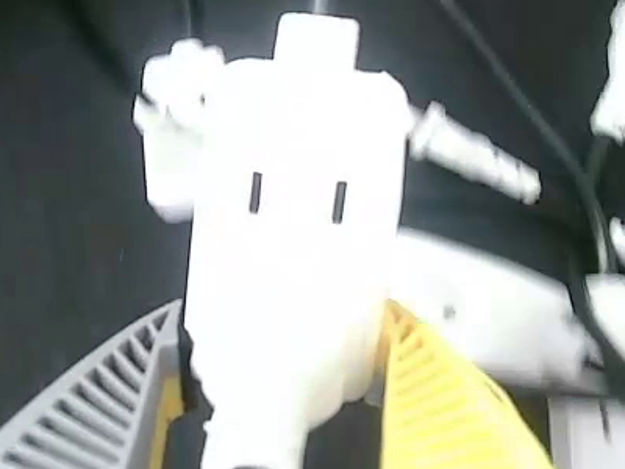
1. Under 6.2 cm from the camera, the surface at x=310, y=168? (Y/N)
N
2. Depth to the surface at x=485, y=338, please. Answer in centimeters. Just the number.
18.7
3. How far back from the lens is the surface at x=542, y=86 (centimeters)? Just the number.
23.4
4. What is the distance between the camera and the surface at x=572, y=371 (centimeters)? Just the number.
18.9
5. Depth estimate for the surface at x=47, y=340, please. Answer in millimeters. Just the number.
219
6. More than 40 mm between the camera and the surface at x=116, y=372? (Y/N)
Y
